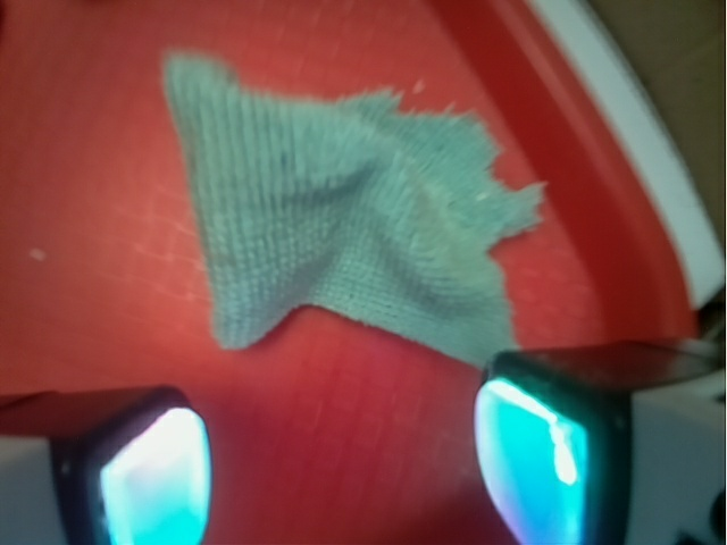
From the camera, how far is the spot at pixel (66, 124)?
Somewhere near 9.6 cm.
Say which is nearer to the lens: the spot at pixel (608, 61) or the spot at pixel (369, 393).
The spot at pixel (369, 393) is nearer the lens.
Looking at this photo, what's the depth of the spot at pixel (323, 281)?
I'd estimate 8.4 cm.
